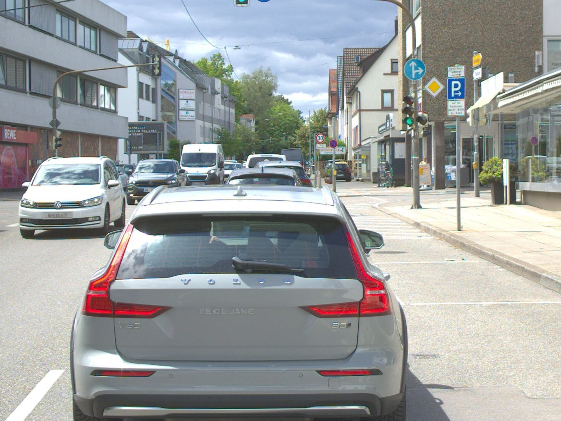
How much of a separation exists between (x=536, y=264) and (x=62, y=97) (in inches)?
2185

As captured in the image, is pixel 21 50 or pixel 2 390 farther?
pixel 21 50

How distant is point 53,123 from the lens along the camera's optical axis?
216 feet

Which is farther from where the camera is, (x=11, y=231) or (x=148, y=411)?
(x=11, y=231)

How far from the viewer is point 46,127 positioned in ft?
218

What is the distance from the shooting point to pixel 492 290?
1498cm

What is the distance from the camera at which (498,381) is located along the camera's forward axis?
29.4 feet

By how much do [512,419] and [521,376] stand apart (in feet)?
5.00

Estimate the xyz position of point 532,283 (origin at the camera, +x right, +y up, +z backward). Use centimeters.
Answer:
(331, -95, -1580)

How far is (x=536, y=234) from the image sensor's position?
22.6 m

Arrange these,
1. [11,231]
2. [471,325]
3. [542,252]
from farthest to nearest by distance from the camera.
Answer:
[11,231] > [542,252] > [471,325]

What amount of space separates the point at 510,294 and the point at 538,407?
22.1 feet

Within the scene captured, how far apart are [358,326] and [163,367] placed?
3.19 feet

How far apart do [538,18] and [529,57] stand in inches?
63.8

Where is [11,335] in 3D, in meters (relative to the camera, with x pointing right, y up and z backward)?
(-2.53, -1.17, -11.34)

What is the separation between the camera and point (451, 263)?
18613 mm

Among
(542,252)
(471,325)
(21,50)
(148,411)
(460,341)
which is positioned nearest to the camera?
(148,411)

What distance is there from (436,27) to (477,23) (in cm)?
172

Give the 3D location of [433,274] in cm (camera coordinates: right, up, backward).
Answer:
(216, -90, -1702)

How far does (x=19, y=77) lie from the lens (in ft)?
204

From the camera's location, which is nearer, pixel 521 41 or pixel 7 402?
pixel 7 402

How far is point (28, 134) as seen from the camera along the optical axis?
62.3m

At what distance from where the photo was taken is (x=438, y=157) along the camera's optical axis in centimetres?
5497
